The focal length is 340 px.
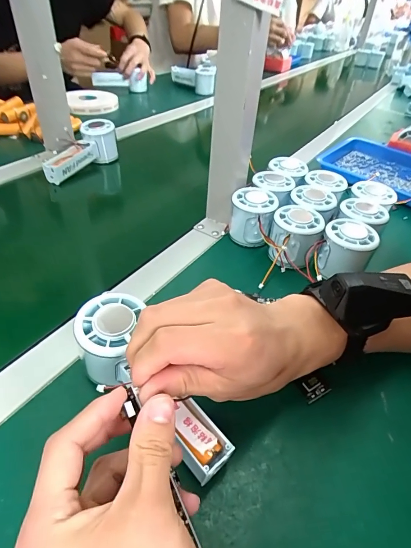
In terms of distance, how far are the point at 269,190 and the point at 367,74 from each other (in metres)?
1.523

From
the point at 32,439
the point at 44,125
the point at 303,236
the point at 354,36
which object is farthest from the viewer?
the point at 354,36

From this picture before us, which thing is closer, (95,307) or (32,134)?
(95,307)

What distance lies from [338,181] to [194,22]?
3.843 ft

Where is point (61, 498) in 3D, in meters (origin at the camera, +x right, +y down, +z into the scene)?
(-0.065, 0.102, 0.155)

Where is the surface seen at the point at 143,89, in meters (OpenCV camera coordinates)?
(-0.172, -0.510, 0.944)

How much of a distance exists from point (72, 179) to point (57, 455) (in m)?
0.482

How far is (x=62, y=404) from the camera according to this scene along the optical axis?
10.60 inches

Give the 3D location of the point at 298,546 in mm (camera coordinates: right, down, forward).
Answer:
(58, 170, 213)

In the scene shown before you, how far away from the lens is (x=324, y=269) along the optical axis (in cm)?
39.6

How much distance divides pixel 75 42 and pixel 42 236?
47.0 cm

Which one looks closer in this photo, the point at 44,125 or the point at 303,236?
the point at 303,236

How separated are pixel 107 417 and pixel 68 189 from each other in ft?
1.520

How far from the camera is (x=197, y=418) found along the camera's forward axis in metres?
0.236

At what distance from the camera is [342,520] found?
0.224 m

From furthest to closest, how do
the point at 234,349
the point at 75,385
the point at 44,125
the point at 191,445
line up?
the point at 44,125
the point at 75,385
the point at 191,445
the point at 234,349

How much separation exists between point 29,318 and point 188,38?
120.0 cm

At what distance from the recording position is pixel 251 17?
0.321 m

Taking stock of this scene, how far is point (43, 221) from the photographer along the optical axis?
871mm

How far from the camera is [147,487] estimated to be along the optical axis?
0.158m

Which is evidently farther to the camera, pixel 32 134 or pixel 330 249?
pixel 32 134

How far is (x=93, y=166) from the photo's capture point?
591 millimetres

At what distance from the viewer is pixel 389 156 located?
2.213 feet
